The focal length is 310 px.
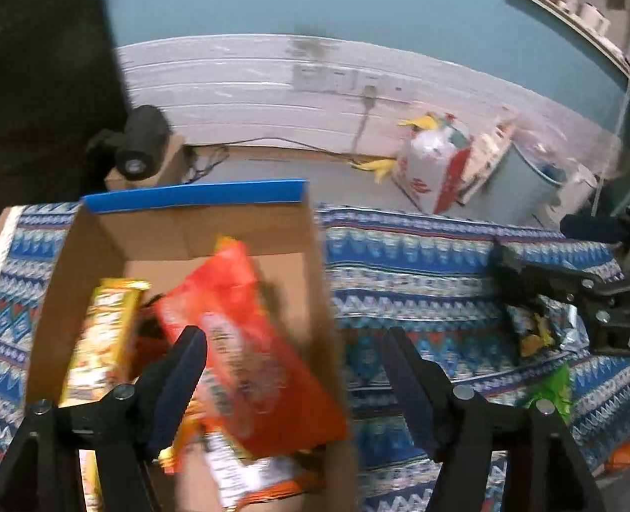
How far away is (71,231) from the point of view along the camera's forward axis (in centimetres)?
21.3

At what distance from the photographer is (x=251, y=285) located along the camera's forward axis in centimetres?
19.9

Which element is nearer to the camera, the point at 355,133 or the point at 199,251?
the point at 199,251

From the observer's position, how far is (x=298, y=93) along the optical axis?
77.6cm

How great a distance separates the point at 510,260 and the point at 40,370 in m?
0.48

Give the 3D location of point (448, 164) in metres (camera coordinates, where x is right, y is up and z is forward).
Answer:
(0.339, 0.227, 0.697)

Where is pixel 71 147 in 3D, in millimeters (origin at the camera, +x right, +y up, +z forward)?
(-577, 259, 527)

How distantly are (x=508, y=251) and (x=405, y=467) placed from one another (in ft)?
0.89

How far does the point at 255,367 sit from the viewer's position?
17.7 centimetres

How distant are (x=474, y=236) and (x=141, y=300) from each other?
0.40 metres

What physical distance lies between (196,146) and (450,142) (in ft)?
2.58

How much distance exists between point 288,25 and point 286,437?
2.667 feet

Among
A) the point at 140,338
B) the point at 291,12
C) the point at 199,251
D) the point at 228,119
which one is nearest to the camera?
the point at 140,338

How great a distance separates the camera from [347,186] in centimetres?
90.4

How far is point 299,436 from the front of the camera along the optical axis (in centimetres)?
17.3

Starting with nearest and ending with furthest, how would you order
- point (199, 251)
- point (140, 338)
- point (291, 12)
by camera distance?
point (140, 338), point (199, 251), point (291, 12)

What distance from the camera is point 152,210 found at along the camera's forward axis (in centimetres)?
26.1

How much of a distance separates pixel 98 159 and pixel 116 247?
55.9 centimetres

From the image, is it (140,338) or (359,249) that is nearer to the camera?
(140,338)

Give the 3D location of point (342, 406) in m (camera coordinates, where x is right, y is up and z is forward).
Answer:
(0.018, -0.091, 0.169)

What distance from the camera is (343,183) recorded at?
91.1 cm

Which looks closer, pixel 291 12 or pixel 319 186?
pixel 291 12

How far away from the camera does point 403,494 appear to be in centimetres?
21.0
